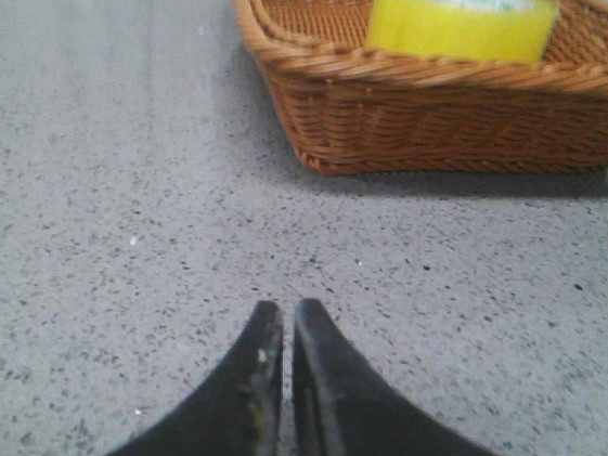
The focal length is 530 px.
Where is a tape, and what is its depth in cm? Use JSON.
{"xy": [449, 16], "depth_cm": 28.8}
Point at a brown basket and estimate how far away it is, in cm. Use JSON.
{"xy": [362, 109], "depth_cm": 21.6}
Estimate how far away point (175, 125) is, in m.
0.280
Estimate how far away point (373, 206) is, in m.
0.239
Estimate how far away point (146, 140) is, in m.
0.263
